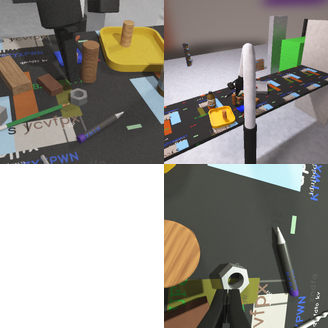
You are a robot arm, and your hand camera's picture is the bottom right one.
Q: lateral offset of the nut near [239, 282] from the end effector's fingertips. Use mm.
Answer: right 13 millimeters
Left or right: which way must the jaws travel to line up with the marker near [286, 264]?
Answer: right
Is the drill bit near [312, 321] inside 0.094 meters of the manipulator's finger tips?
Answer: no
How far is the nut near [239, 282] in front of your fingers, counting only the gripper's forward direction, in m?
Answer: 0.038 meters
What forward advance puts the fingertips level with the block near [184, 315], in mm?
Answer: 7 millimeters
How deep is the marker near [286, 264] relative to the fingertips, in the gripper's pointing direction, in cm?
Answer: 5.8 centimeters
